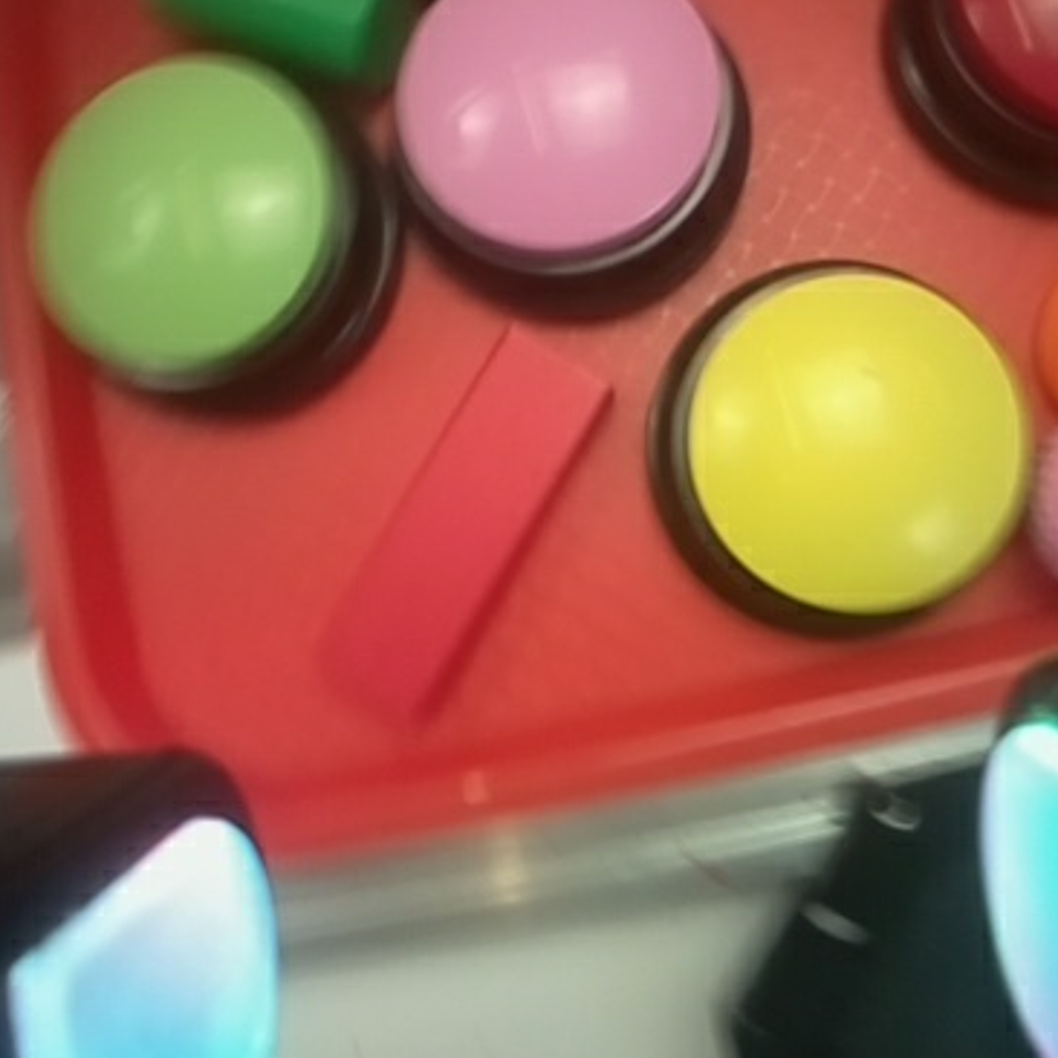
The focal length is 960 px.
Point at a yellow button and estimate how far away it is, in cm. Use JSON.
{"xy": [819, 359], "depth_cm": 21.7}
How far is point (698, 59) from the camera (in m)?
0.23
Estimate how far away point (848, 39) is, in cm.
26.1
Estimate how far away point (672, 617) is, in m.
0.25
